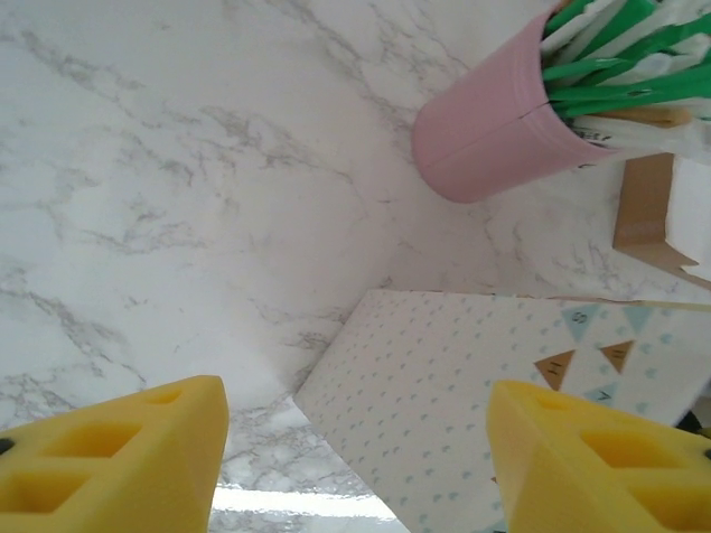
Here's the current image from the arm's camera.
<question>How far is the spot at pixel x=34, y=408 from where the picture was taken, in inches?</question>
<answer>Roughly 11.2 in.</answer>
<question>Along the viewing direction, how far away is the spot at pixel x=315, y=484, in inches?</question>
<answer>Depth: 13.8 in.</answer>
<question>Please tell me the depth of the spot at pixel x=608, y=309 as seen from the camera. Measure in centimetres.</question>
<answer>Its depth is about 15.8 cm.</answer>
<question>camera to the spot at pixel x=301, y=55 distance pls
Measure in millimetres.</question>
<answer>It's 366 mm away.</answer>
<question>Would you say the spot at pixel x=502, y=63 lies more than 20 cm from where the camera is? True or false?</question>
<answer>true</answer>
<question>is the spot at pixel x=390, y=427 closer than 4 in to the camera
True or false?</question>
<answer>false</answer>
